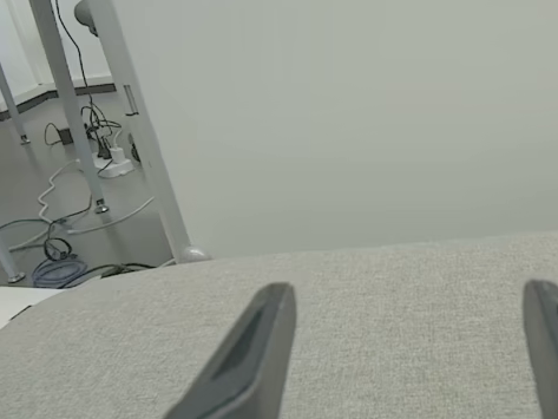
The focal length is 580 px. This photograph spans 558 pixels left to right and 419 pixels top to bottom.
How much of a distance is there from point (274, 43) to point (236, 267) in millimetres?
280

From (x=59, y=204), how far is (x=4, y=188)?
0.386 meters

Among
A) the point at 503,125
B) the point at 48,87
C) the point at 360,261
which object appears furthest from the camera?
the point at 48,87

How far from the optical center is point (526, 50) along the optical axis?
22.71 inches

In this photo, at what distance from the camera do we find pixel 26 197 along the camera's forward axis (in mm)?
2014

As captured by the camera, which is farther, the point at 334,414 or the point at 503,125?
the point at 503,125

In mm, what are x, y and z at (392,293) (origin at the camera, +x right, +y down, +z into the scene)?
(76, 55, 374)

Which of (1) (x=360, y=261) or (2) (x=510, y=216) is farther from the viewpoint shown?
(2) (x=510, y=216)

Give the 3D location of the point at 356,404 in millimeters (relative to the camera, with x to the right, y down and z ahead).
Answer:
(39, 99, 285)

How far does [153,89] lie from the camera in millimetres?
711

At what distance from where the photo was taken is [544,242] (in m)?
0.402

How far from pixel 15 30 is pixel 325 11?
2673mm

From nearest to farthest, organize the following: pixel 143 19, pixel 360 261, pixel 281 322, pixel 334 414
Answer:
pixel 281 322 < pixel 334 414 < pixel 360 261 < pixel 143 19

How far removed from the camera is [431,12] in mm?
588

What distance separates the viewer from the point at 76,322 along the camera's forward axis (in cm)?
45.5

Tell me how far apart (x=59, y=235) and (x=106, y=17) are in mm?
1099

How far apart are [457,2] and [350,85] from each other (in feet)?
0.461

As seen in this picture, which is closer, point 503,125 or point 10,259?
point 503,125

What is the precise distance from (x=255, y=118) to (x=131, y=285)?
0.906ft

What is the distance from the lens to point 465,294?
1.150ft

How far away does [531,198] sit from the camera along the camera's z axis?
2.117 feet

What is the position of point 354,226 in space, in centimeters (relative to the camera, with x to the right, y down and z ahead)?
(9.7, 2.0, 72.3)

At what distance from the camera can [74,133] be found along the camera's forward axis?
66.45 inches
